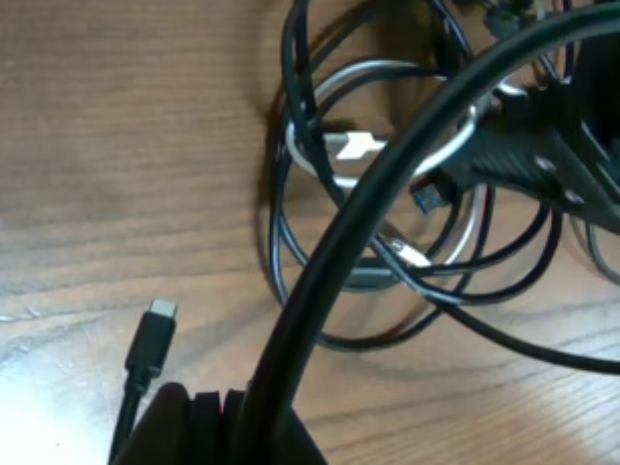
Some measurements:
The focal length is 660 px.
which nearer the spot at column 401, row 363 vs the spot at column 111, row 415 - the spot at column 111, row 415
which nearer the spot at column 11, row 351 vs the spot at column 228, row 256 - the spot at column 11, row 351
which nearer the spot at column 176, row 288 vs the spot at column 21, row 240 - the spot at column 21, row 240
